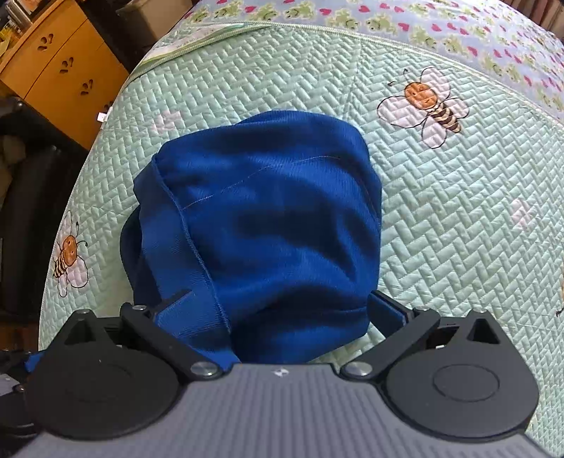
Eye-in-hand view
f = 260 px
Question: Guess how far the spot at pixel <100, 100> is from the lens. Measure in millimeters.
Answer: approximately 801 millimeters

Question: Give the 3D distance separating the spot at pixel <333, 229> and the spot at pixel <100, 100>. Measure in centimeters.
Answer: approximately 111.0 centimeters

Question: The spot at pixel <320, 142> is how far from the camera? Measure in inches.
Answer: approximately 11.9 inches

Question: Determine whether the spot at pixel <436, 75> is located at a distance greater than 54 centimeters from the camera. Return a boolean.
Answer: false

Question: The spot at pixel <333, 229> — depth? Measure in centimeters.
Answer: approximately 26.7 centimeters

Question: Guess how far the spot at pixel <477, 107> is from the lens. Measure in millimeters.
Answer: approximately 335 millimeters

